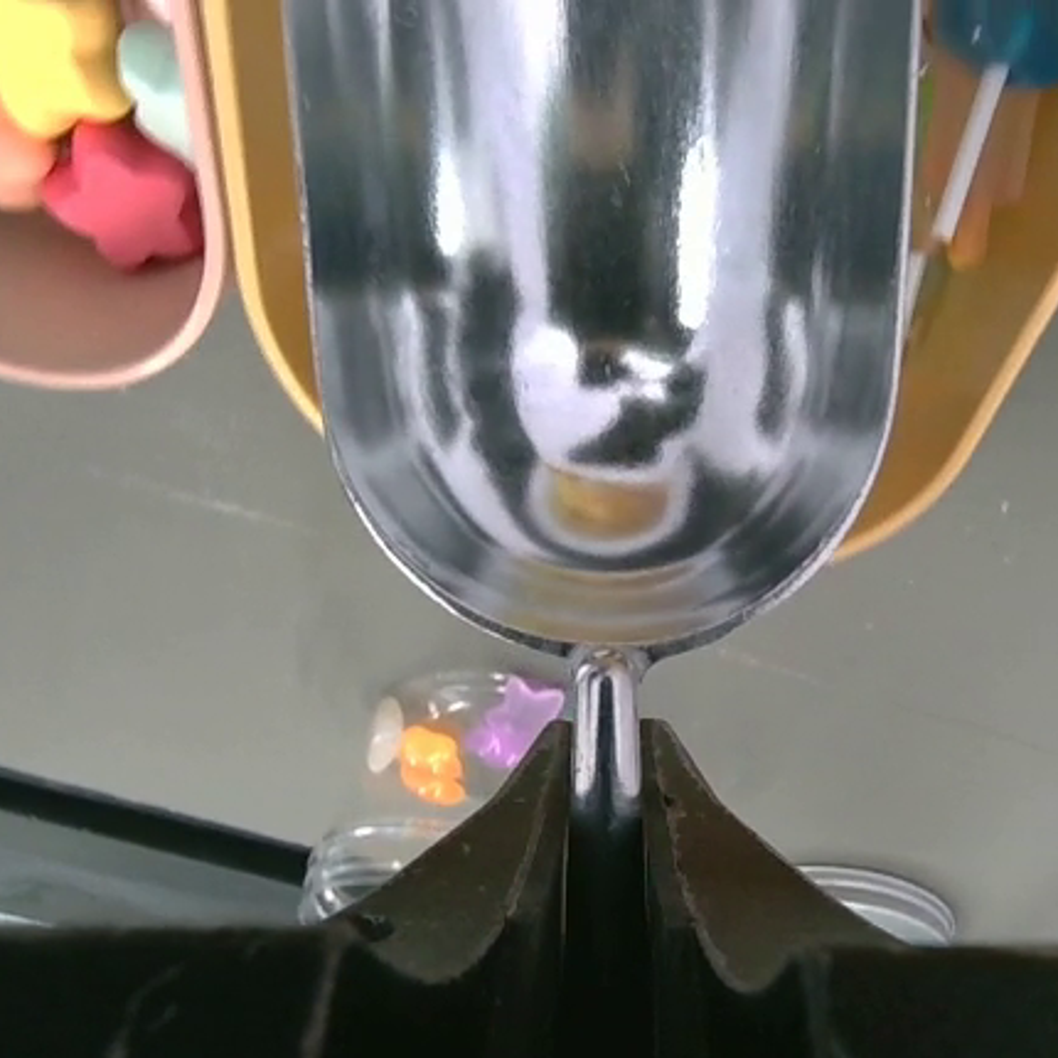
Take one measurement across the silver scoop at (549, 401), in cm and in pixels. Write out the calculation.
True size ~ 6.6 cm
Edges: (323, 401), (891, 401)
Apparent size = 891 - 323 = 568 px
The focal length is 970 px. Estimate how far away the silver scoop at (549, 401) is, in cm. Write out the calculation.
Distance from the camera = focal length * true size / apparent size = 970 * 6.6 / 568 = 11.3 cm
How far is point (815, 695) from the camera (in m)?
0.25
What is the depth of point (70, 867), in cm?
41.6
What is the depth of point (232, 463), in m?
0.22
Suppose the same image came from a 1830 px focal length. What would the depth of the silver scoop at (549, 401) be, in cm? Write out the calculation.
Distance from the camera = focal length * true size / apparent size = 1830 * 6.6 / 568 = 21.3 cm
